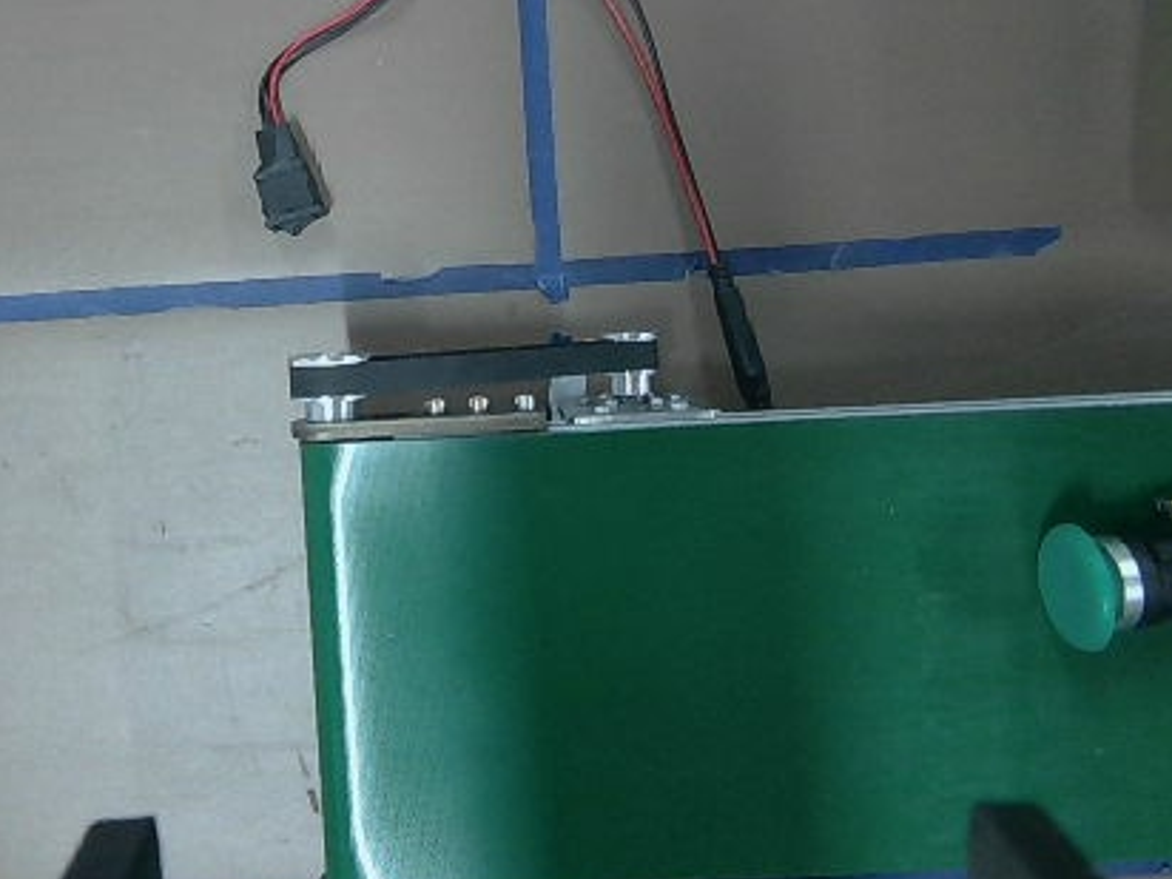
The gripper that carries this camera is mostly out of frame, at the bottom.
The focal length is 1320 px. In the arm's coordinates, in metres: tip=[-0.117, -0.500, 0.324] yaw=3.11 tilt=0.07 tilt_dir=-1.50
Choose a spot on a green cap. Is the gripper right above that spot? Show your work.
Green cap: at (1079, 581)
Going straight down, the gripper lands at: (504, 515)
Offset right in the picture ≈ 0.174 m
Offset up in the picture ≈ -0.022 m
Picture right, in the arm's axes = (cos(yaw), sin(yaw)) = (cos(3.11), sin(3.11)) = (-1.000, 0.032)
Picture up, in the arm's axes = (-sin(yaw), cos(yaw)) = (-0.032, -1.000)
Move = offset right × picture right + offset up × picture up = 0.174 × (-1.000, 0.032) + (-0.022) × (-0.032, -1.000) = (-0.173, 0.028) m
Goal = tip + move = (-0.117, -0.500) + (-0.173, 0.028) = (-0.290, -0.472) m
Length of the move = √((-0.173)² + 0.028²) = 0.175 m
Lined up (within 0.02 m)? 0.175 ≥ 0.02, so no
